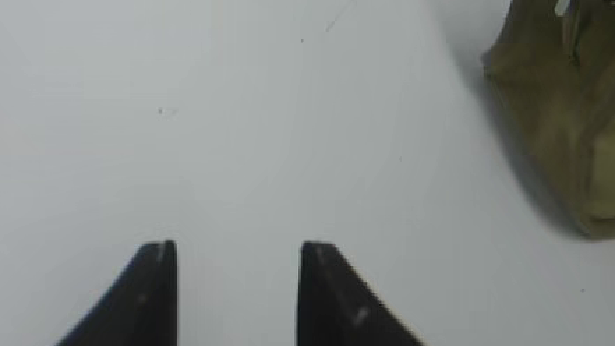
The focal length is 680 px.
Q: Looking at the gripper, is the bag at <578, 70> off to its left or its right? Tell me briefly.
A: Right, judging by the image.
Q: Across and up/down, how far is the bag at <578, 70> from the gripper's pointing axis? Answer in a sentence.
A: You'd move 20.0 cm to the right and 4.9 cm down.
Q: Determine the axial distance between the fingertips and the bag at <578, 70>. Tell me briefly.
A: Looks like 28.0 cm.
